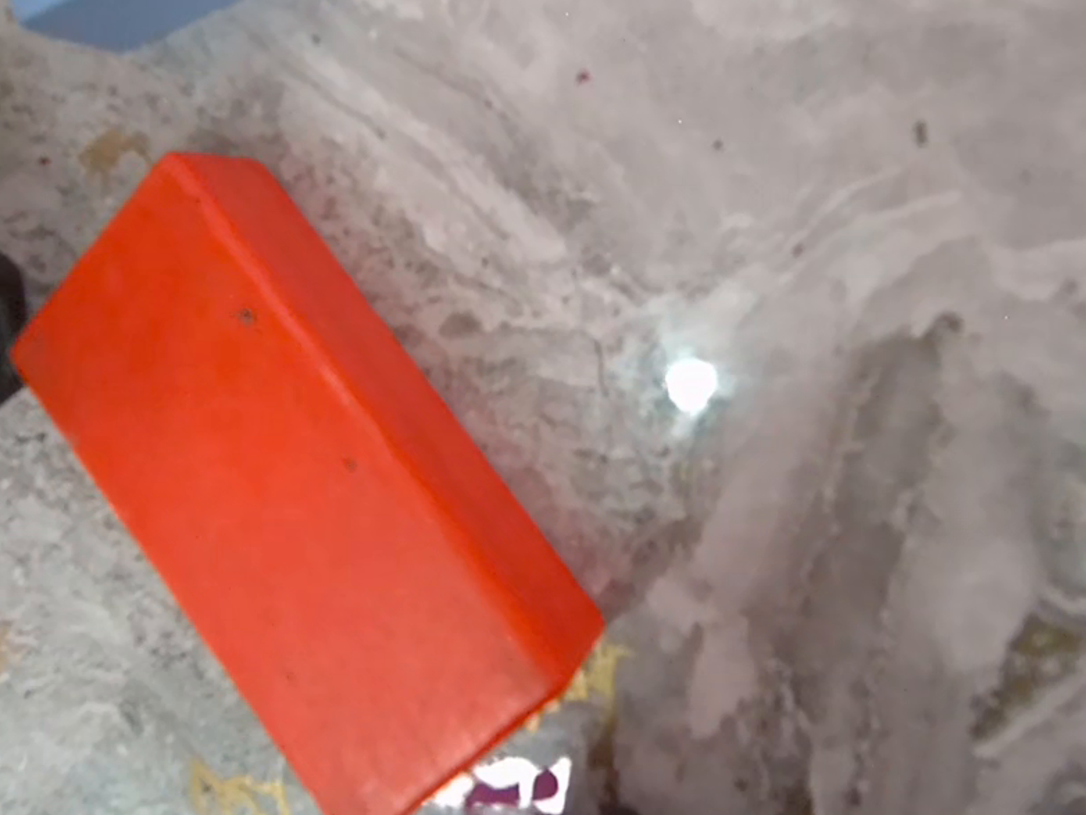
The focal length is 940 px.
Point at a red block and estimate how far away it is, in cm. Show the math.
Location: (374, 586)
Edges: (104, 233), (488, 747)
Apparent span = sqrt((488 - 104)^2 + (747 - 233)^2) = 642 px
Physical span: about 5.9 cm
Depth = focal length * physical span / apparent span = 940 * 5.9 / 642 = 8.6 cm
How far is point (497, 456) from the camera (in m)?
0.098
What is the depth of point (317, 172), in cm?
10.0
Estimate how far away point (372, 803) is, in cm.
8.9
